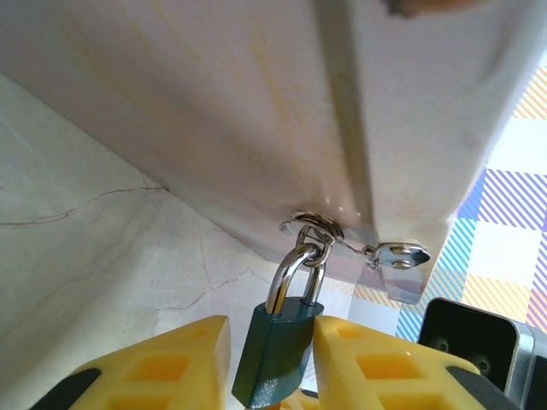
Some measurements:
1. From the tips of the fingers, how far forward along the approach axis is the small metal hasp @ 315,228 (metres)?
0.013 metres from the fingertips.
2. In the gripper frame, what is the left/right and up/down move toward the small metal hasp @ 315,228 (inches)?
Shift 0.5 inches right and 1.0 inches up.
